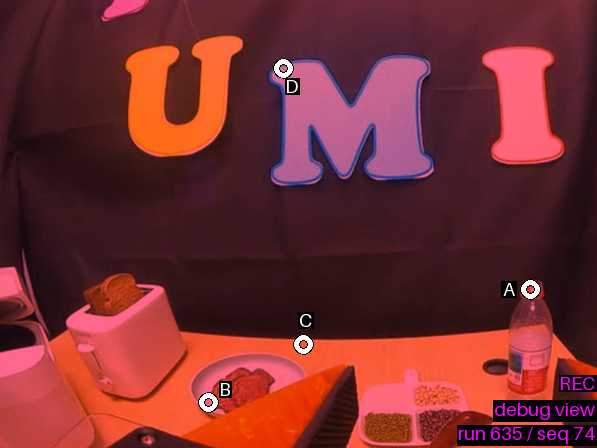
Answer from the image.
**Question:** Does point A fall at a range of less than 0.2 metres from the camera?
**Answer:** no

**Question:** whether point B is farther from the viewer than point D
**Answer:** no

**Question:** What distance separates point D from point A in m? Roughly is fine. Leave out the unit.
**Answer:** 0.75

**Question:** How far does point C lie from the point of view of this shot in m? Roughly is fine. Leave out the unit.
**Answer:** 0.80

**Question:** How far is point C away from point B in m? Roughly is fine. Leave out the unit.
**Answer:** 0.28

